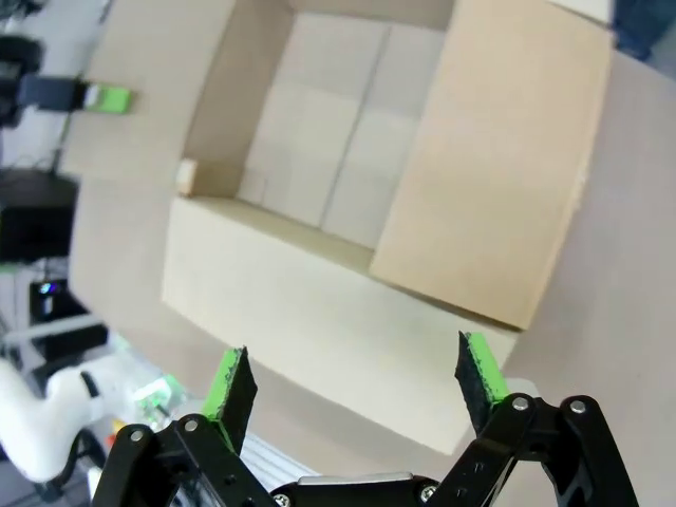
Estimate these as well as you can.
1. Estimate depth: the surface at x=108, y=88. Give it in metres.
0.270 metres.
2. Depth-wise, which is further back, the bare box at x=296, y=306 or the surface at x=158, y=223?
The surface at x=158, y=223.
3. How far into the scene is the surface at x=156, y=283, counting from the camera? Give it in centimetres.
52.6 centimetres.
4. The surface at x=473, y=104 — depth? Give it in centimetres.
23.9 centimetres.
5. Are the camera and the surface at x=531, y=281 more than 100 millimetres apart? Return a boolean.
True
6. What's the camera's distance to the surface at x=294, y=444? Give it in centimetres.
46.2 centimetres.
